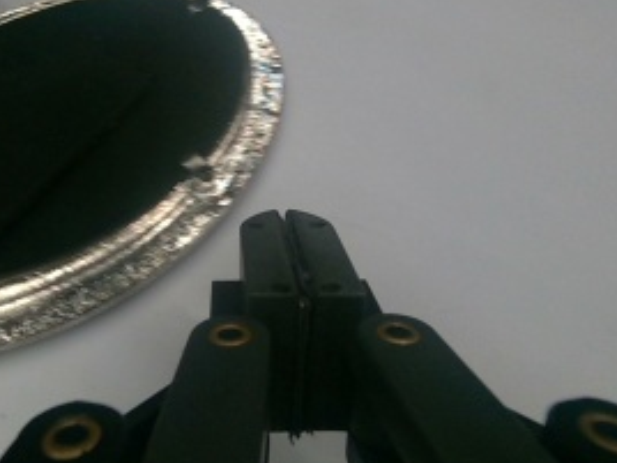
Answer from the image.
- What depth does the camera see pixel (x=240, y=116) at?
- Approx. 164 mm
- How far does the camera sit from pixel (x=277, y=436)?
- Approx. 117 mm
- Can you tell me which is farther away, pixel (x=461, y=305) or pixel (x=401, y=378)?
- Pixel (x=461, y=305)
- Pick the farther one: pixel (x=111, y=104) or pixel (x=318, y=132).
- Pixel (x=318, y=132)
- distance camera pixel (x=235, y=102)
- Approx. 166 mm
